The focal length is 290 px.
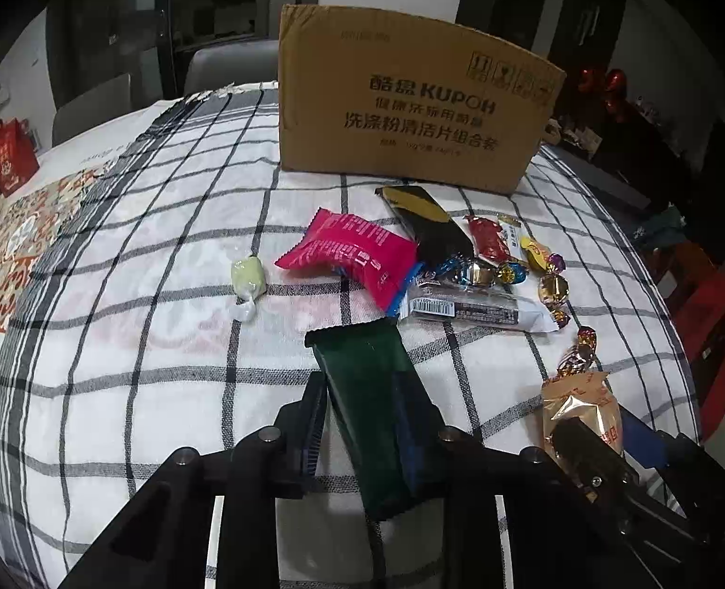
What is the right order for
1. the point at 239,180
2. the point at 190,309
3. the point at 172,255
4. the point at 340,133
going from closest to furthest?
1. the point at 190,309
2. the point at 172,255
3. the point at 340,133
4. the point at 239,180

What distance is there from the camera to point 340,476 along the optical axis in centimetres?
11.0

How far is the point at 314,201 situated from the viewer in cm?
21.7

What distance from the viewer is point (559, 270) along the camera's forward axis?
18.7 centimetres

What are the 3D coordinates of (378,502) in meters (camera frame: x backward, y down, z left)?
(-0.093, 0.082, -0.007)

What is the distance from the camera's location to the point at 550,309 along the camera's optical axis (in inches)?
7.07

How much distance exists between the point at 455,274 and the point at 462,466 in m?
0.123

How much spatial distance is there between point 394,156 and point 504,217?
0.110 meters

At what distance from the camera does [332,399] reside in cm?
11.9

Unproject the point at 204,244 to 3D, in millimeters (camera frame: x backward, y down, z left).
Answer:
(-181, -36, 111)

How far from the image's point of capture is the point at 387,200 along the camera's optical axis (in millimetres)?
211

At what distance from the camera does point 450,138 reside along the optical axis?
0.212 m

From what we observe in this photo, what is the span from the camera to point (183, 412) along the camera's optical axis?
4.55 inches

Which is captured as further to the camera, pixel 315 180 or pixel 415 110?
pixel 315 180

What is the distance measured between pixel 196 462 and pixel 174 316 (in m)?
0.114

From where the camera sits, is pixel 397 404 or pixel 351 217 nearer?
pixel 397 404

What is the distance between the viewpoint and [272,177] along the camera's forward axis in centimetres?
23.3

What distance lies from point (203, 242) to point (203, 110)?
36.5 cm

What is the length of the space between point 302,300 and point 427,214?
0.332ft

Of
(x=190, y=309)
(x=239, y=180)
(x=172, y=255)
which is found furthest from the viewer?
(x=239, y=180)

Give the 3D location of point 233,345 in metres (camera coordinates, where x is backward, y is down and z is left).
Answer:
(-0.141, 0.026, 0.068)

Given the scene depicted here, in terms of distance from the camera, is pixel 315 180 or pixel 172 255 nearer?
pixel 172 255

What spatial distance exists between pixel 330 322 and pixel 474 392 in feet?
0.287
